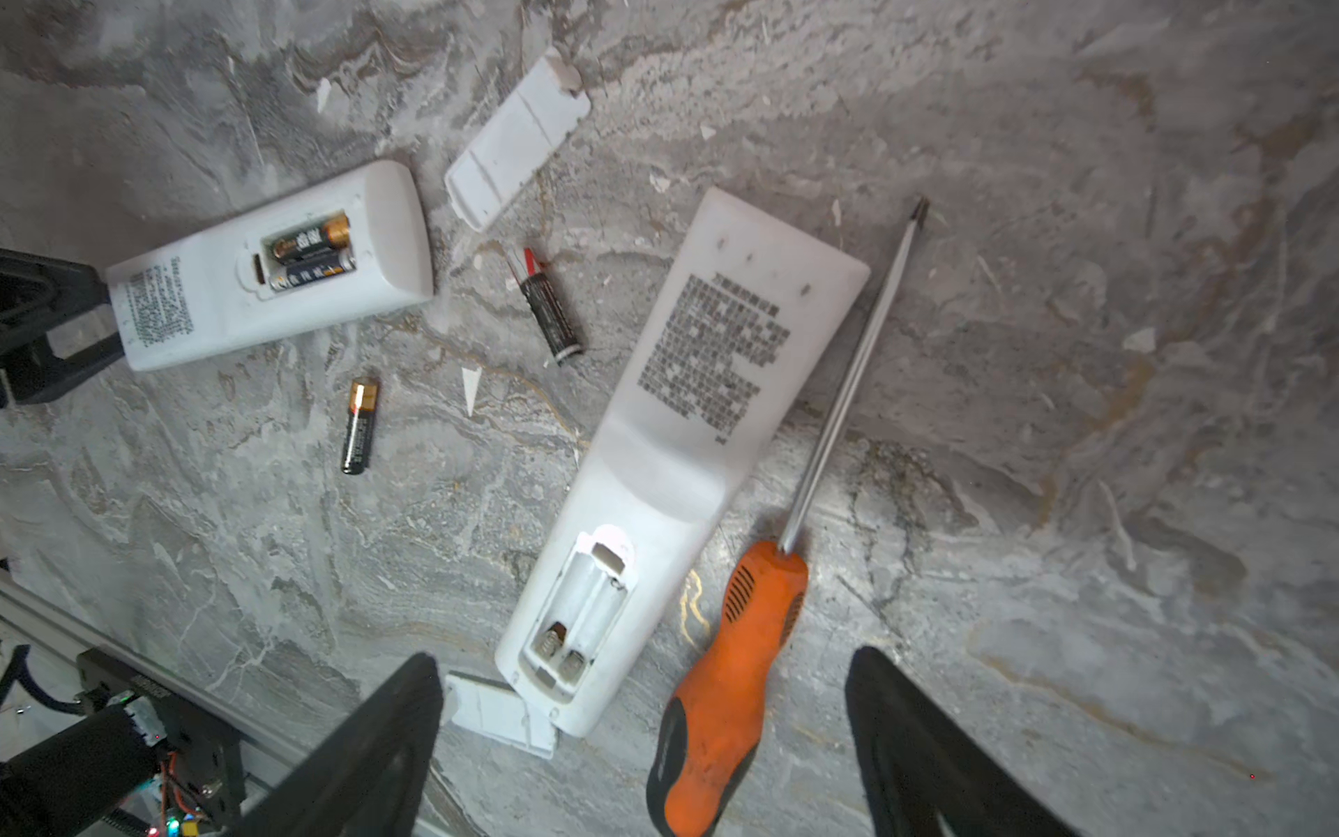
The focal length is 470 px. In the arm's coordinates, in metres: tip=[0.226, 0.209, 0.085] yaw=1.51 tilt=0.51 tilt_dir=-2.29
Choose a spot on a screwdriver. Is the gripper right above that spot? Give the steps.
Screwdriver: at (730, 674)
Where the gripper would land: (709, 550)
Error right in the picture ≈ 0.010 m
Error up in the picture ≈ -0.033 m
Picture right, in the arm's axes = (cos(yaw), sin(yaw)) = (cos(1.51), sin(1.51)) = (0.061, 0.998)
Picture up, in the arm's axes = (-sin(yaw), cos(yaw)) = (-0.998, 0.061)
Move = error right × picture right + error up × picture up = 0.010 × (0.061, 0.998) + (-0.033) × (-0.998, 0.061) = (0.034, 0.008) m
Goal = tip + move = (0.226, 0.209) + (0.034, 0.008) = (0.260, 0.217) m
Length of the move = √(0.034² + 0.008²) = 0.035 m
Lined up (within 0.02 m)? 0.035 ≥ 0.02, so no
